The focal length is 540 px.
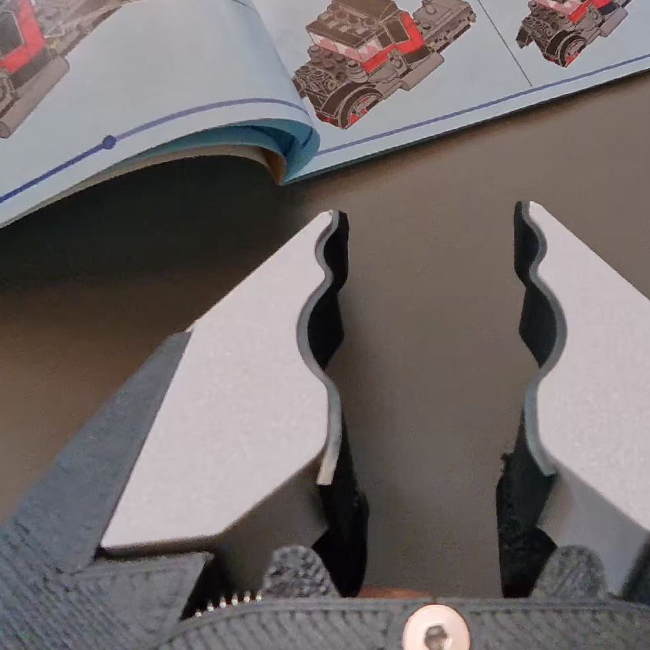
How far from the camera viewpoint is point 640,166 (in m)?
0.181

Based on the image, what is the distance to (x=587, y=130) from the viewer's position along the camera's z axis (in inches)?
7.21

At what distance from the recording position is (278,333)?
0.318 feet

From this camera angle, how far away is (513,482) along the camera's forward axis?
14.9 centimetres

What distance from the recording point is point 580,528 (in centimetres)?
6.6

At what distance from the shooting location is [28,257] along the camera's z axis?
155 millimetres

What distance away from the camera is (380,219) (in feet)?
0.546

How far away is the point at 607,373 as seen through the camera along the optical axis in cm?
7.8

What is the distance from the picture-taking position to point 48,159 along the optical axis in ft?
0.440
